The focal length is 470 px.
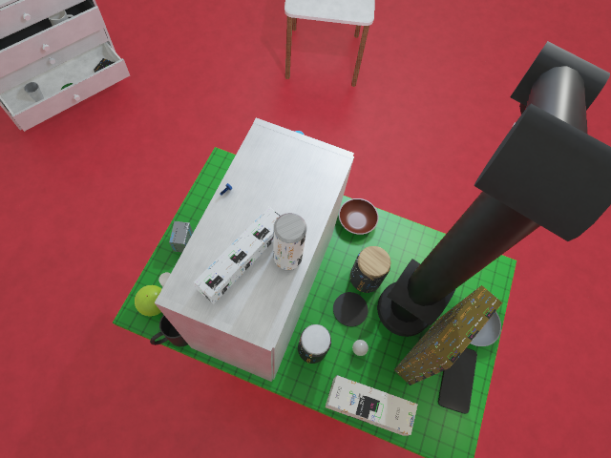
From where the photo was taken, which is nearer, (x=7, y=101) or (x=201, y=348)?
(x=201, y=348)

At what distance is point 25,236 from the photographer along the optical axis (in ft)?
7.267

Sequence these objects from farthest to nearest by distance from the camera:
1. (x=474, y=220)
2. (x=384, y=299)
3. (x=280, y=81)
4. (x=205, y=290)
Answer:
(x=280, y=81) > (x=384, y=299) > (x=205, y=290) > (x=474, y=220)

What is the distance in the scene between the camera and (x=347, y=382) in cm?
111.5

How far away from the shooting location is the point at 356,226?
1.362 meters

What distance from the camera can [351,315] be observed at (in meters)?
1.252

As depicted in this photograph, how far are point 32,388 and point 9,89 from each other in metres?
1.371

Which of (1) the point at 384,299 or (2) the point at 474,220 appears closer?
(2) the point at 474,220

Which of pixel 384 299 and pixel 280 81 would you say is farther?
pixel 280 81

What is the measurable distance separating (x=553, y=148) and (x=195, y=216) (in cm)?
103.1

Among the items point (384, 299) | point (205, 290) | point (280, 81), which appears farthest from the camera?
point (280, 81)

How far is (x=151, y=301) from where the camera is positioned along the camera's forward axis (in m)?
1.168

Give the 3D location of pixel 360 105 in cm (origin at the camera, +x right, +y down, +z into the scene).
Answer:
(30.7, -69.2, 265.9)

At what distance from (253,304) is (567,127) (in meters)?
0.549

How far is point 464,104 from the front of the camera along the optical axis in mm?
2708

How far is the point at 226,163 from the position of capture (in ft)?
4.682

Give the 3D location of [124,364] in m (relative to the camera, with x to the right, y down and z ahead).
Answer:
(-0.764, 0.570, 2.005)

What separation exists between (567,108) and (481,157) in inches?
80.89

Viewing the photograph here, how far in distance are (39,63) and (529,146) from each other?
7.851 feet

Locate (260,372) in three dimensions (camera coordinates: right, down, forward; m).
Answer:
(-0.105, 0.334, 1.103)

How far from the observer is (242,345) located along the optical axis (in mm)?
862

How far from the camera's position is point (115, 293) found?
2129 millimetres

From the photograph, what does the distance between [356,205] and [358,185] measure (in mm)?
1079
